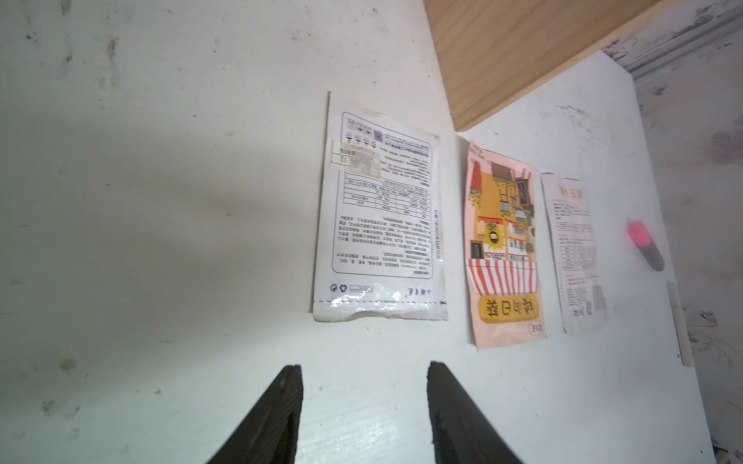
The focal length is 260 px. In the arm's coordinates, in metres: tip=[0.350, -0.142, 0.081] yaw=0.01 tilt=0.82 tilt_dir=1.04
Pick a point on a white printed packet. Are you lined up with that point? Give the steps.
White printed packet: at (380, 253)
Spot straight below the gripper: (309, 342)
Error right in the image ≈ 0.049 m
Error up in the image ≈ 0.053 m
Image right, in the arm's axes = (cos(yaw), sin(yaw)) = (cos(0.01), sin(0.01)) = (1.000, 0.010)
Image up, in the arm's axes = (-sin(yaw), cos(yaw)) = (-0.010, 1.000)
Move = error right × image right + error up × image up = 0.049 × (1.000, 0.010) + 0.053 × (-0.010, 1.000) = (0.048, 0.053) m
New position = tip + move = (0.350, -0.142) + (0.048, 0.053) = (0.398, -0.089) m
Length of the move = √(0.048² + 0.053²) = 0.072 m
Lined up (within 0.02 m)? 0.072 ≥ 0.02, so no
